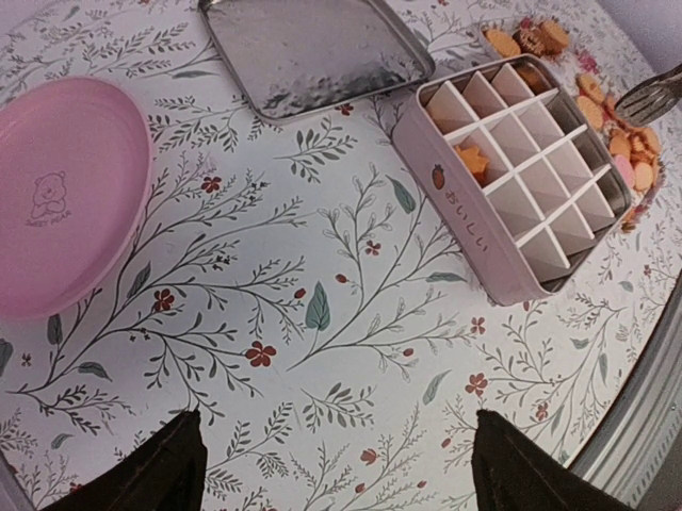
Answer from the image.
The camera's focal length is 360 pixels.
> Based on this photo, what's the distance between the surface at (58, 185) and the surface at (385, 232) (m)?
0.260 metres.
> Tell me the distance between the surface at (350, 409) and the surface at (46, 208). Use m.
0.273 metres.
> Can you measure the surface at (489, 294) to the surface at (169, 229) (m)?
0.247 metres.
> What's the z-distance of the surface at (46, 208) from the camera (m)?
0.217 metres.
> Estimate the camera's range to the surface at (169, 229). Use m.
0.239 metres.
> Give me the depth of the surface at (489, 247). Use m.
0.242 metres.
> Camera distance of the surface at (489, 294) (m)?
0.272 metres.
